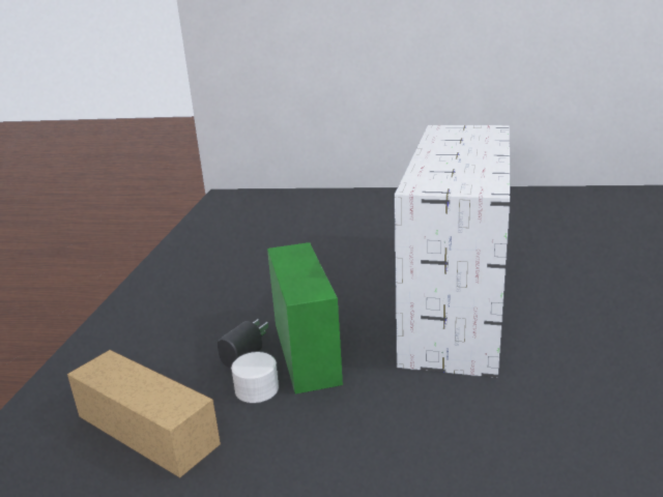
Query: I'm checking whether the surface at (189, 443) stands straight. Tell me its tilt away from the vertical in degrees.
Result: 0°
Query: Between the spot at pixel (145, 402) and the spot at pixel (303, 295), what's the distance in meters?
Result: 0.163 meters
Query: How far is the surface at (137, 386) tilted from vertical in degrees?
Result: 90°
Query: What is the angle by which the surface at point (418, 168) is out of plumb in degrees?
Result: 90°
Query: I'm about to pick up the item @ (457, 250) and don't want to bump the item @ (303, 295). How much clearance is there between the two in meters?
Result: 0.059 meters
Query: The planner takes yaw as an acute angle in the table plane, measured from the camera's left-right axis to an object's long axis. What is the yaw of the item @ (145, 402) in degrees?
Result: 36°
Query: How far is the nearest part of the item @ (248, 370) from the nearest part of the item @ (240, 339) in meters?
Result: 0.016 meters
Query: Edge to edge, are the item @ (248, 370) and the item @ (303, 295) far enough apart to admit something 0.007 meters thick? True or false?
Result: true
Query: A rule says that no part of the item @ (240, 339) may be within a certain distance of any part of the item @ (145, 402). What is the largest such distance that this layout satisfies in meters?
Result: 0.085 meters
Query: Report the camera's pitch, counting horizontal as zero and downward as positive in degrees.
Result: 24°
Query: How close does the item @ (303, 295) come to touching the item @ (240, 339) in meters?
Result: 0.011 meters
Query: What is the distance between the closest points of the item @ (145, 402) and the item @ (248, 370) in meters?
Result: 0.053 meters
